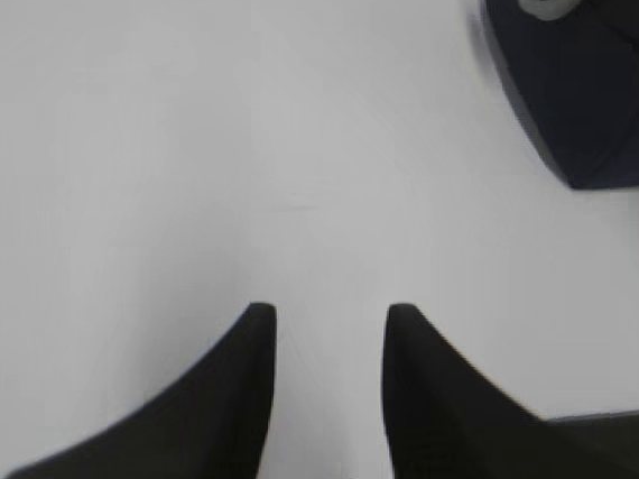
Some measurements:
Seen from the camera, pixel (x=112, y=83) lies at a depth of 0.488 m.
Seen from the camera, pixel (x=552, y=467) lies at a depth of 0.064 m.
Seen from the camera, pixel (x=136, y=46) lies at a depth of 0.512 m.
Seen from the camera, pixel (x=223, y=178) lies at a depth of 0.433 m.
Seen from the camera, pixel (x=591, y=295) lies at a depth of 0.376 m.
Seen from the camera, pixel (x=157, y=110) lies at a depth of 0.471 m.
